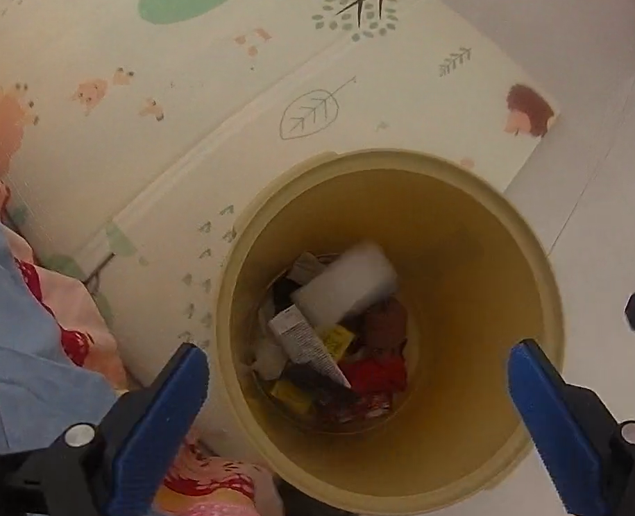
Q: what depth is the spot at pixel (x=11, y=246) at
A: 13.6in
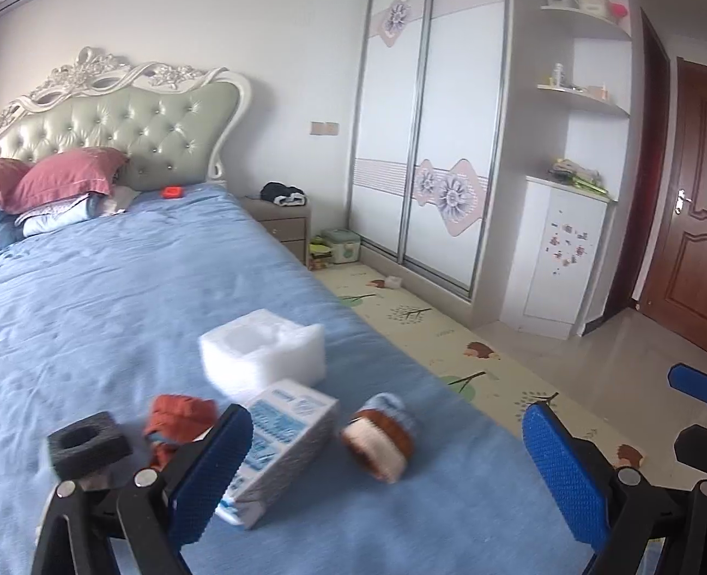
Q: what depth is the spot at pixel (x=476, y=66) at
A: 48.3in
